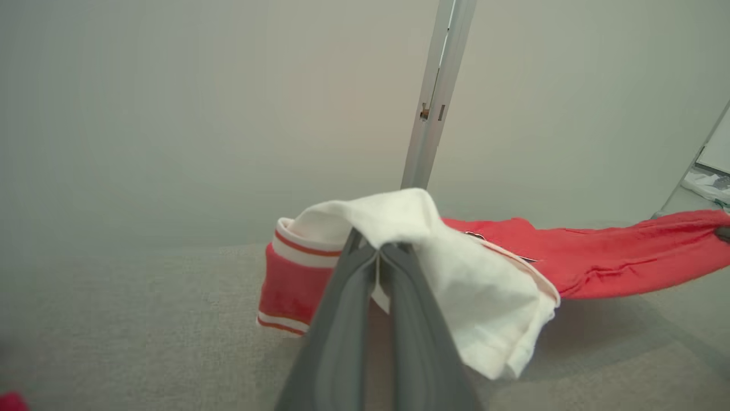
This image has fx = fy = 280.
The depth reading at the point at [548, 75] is 25.1 inches.
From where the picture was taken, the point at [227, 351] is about 8.3 inches away.
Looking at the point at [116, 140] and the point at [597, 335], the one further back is the point at [116, 140].
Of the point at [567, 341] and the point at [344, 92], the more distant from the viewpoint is the point at [344, 92].
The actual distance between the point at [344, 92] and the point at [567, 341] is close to 19.5 inches.
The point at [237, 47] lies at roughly 17.7 inches from the camera.
